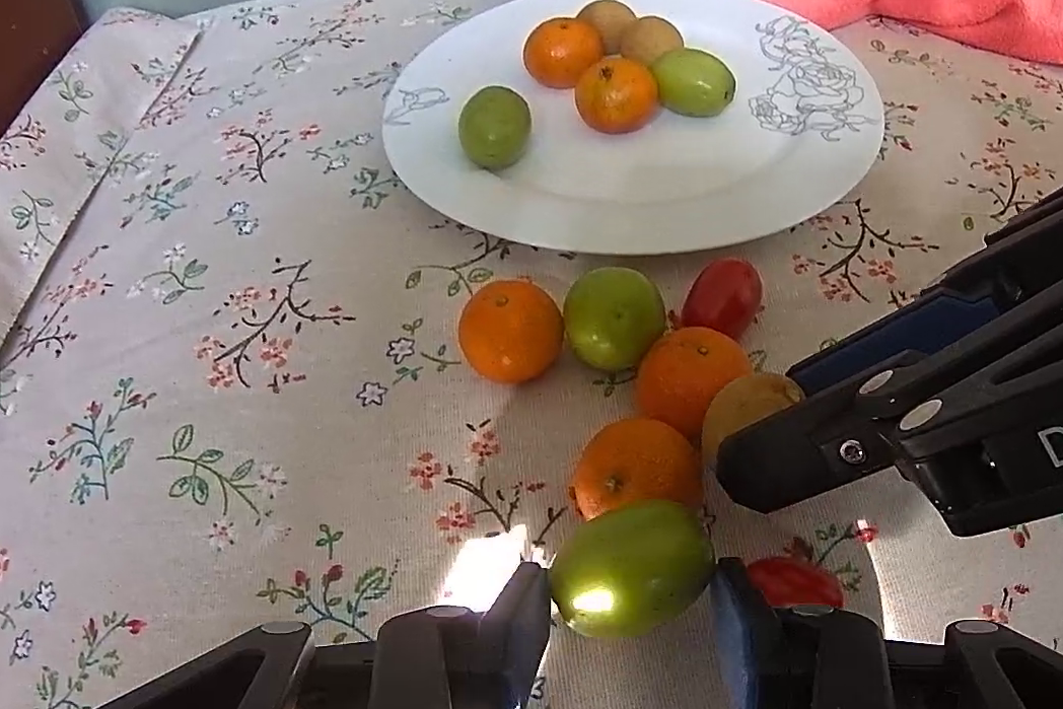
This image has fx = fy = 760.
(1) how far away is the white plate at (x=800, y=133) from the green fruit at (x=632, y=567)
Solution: 8.2 inches.
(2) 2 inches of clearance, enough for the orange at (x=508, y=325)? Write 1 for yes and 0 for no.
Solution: 1
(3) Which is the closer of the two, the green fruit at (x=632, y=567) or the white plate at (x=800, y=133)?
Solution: The green fruit.
